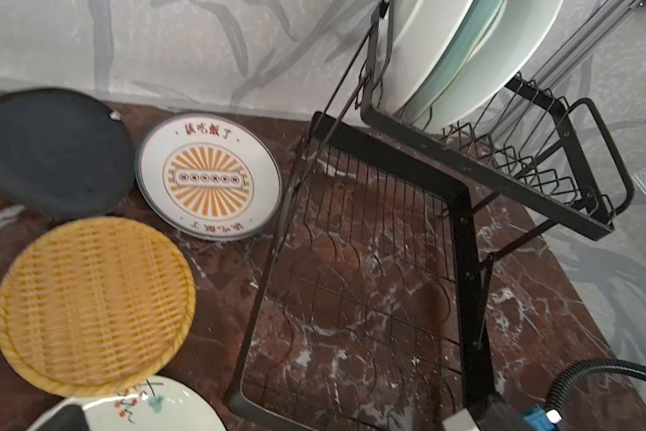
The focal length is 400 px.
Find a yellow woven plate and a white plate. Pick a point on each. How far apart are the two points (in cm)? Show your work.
Yellow woven plate: pixel (94, 311), depth ≈ 39.6 cm
White plate: pixel (207, 171), depth ≈ 54.9 cm
Gap in the image plane ≈ 16.5 cm
Depth gap = 54.9 - 39.6 = 15.3 cm
Distance = √(gap in the image plane² + depth gap²) = √(16.5² + 15.3²) = 22.5 cm
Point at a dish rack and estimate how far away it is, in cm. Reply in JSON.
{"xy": [364, 360], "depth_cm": 48.8}
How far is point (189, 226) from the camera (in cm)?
48.1
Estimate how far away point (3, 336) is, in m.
0.34
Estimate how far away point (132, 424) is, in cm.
35.9
